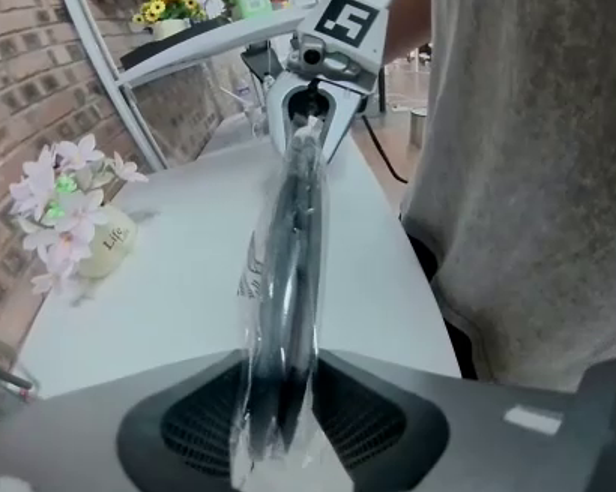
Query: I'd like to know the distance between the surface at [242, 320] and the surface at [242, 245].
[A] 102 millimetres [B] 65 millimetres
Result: [A]
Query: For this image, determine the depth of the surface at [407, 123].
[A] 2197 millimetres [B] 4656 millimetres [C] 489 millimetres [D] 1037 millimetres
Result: [A]
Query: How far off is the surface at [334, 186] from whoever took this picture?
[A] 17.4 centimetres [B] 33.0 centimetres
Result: [B]
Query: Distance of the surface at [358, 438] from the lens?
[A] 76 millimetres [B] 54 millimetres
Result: [A]
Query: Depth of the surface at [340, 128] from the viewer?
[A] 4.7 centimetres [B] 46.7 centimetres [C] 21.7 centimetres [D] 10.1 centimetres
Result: [C]
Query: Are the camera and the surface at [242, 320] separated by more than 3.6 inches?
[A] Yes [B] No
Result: [A]
